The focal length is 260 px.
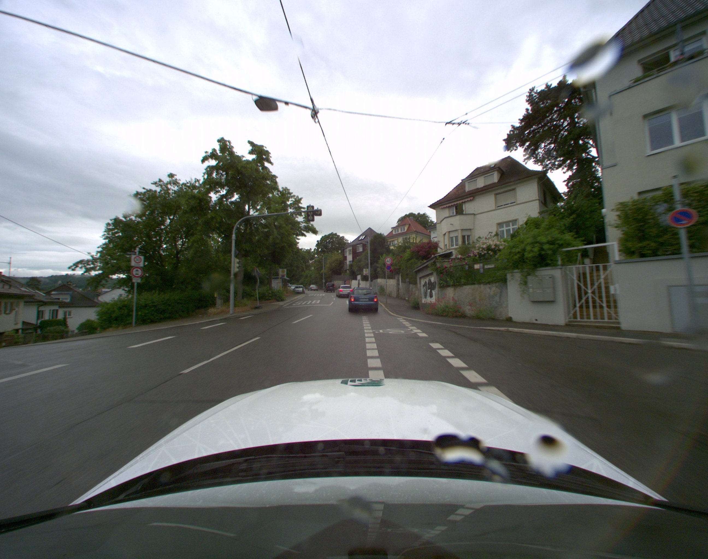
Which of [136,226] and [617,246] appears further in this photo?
[136,226]

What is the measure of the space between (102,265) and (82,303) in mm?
44953

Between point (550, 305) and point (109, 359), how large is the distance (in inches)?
496

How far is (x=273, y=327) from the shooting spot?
371 inches

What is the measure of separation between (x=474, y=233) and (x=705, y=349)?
23.1 m

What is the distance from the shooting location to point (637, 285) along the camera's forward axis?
24.9ft

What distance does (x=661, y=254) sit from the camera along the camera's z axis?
7.42 m

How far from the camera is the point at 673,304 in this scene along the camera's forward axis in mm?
7012

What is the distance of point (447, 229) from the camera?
1107 inches

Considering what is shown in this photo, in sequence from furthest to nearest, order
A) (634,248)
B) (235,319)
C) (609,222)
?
(235,319), (609,222), (634,248)

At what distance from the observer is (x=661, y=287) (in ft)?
23.5

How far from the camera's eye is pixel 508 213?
25040 mm

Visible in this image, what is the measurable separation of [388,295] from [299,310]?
15.5 m

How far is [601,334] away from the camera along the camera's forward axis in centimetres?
682

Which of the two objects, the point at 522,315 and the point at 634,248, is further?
the point at 522,315

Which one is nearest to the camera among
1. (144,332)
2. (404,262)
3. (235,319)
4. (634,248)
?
(634,248)

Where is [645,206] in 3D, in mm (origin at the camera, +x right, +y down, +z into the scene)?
(8124, -1999, 7502)

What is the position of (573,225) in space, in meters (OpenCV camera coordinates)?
(13.38, -3.26, 16.55)

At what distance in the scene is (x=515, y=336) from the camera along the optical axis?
737 cm

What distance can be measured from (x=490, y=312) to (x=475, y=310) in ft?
1.89

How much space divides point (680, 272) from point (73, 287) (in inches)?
3110

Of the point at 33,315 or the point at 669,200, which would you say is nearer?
the point at 669,200

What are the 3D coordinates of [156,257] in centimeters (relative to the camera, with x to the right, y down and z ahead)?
(-1391, -141, 1818)
